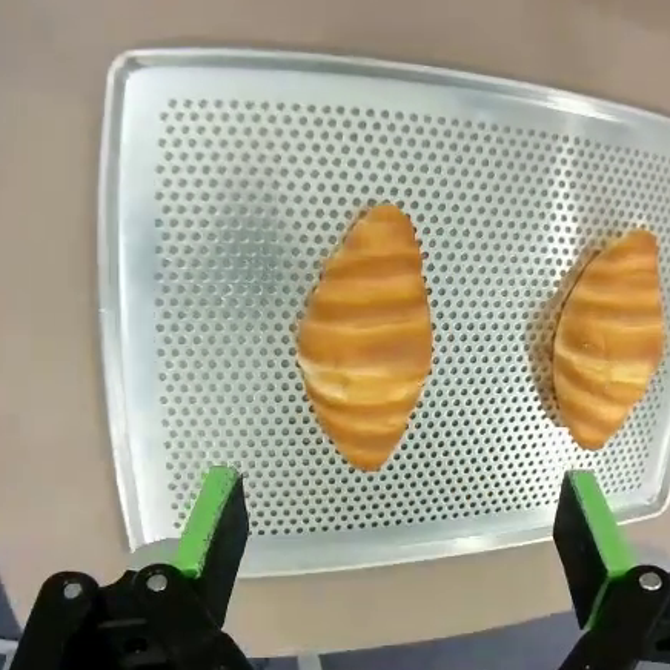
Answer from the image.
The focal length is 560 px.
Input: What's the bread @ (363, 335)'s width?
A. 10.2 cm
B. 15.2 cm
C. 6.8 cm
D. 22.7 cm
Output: C.
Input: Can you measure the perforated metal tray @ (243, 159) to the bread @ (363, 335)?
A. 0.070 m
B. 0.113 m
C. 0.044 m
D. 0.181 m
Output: B.
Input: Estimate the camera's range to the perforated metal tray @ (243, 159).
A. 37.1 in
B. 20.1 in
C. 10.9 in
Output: C.
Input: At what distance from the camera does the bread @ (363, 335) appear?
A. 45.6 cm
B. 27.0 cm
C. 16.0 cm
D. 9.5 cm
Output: B.
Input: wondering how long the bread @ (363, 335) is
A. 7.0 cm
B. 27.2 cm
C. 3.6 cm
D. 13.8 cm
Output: D.
